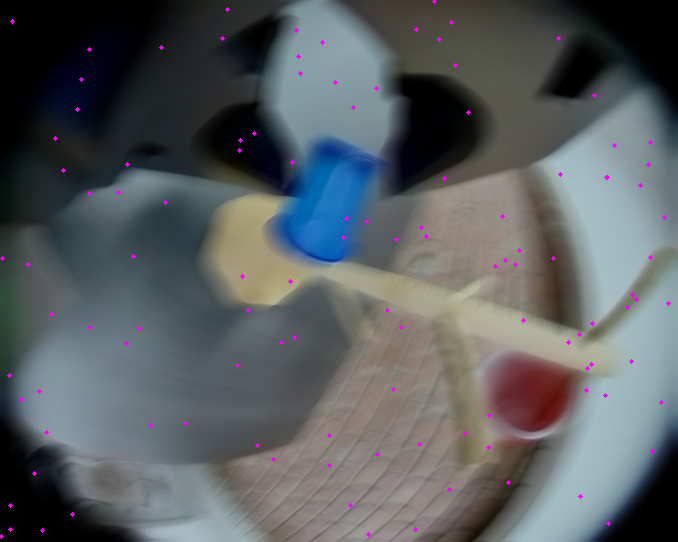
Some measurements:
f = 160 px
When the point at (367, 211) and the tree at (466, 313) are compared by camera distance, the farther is the point at (367, 211).
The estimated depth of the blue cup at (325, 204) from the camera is 9 cm.
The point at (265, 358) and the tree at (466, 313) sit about 29 cm from each other.
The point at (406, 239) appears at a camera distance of 67 cm.
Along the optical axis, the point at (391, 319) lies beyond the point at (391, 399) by 14 cm.
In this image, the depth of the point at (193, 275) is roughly 14 cm.
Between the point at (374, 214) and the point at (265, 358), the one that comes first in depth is the point at (265, 358).
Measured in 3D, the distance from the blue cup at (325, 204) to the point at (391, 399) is 53 cm.
